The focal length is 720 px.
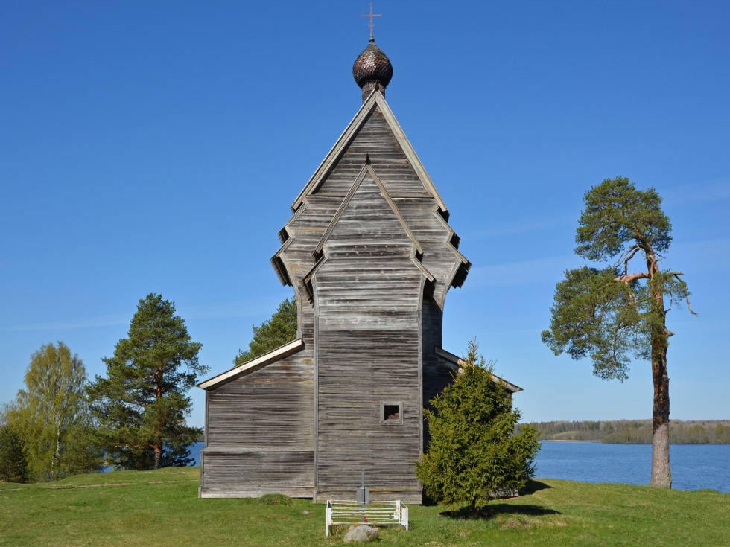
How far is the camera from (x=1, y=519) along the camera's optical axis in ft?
73.0

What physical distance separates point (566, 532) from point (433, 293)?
34.9ft

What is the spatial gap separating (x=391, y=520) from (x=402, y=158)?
14220 mm

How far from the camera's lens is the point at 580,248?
34.2m

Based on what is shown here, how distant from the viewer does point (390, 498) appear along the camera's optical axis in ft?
78.2

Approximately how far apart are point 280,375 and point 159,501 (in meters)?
6.07

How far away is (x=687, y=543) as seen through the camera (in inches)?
742

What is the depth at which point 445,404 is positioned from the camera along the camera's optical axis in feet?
69.1

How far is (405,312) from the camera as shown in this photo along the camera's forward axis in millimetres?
24721

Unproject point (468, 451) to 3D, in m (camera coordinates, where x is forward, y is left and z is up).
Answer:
(20.25, -2.89, -4.98)

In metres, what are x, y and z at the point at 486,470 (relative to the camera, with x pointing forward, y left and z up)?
(19.92, -3.35, -5.43)

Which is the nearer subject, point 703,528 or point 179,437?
point 703,528

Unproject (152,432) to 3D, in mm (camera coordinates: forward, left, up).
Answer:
(43569, 12748, -9514)

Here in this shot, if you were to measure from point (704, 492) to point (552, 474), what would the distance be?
47.9 metres

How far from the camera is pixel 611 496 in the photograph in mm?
26362

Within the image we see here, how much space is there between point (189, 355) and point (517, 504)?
27.5 m

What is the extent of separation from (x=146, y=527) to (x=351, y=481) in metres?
6.68

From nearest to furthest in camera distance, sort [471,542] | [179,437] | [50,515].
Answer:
[471,542], [50,515], [179,437]

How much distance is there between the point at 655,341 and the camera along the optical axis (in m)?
31.0

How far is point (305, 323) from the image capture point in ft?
89.5

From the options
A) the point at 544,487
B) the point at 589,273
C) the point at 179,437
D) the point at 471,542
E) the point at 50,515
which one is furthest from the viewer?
the point at 179,437

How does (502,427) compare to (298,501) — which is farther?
(298,501)

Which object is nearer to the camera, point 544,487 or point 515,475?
point 515,475
